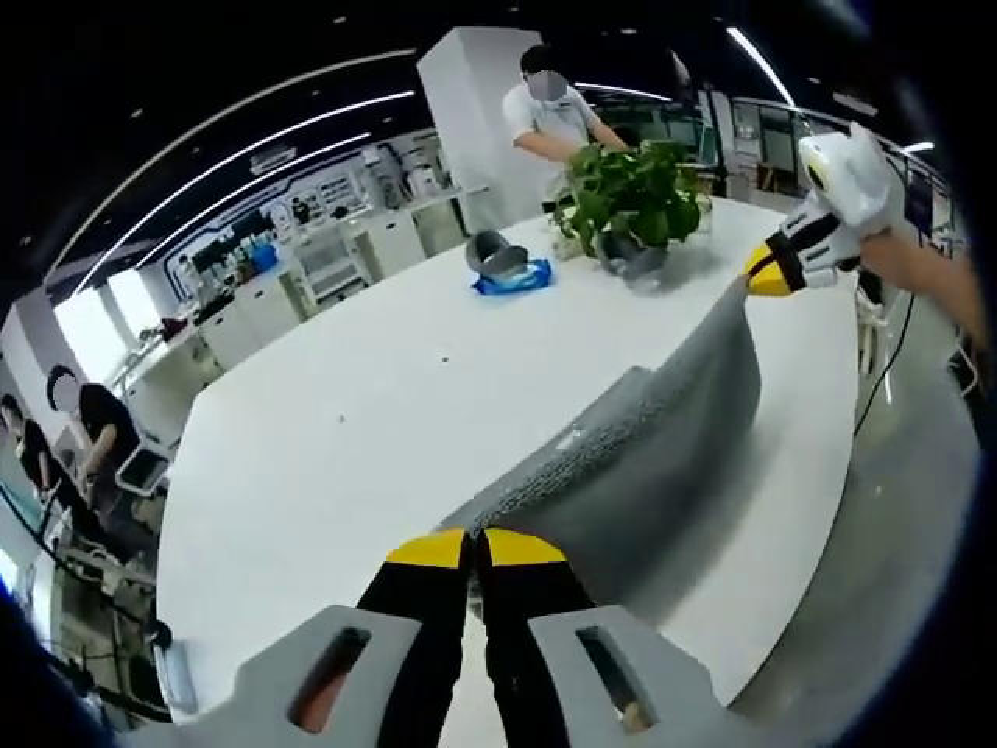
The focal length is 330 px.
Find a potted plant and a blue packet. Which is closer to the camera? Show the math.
Potted plant: at (628, 201), depth ~ 56.8 cm
Blue packet: at (538, 276), depth ~ 67.6 cm
Comparison: 56.8 < 67.6
Answer: potted plant
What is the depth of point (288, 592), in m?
0.267
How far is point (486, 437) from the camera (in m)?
0.397
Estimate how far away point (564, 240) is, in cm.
73.1
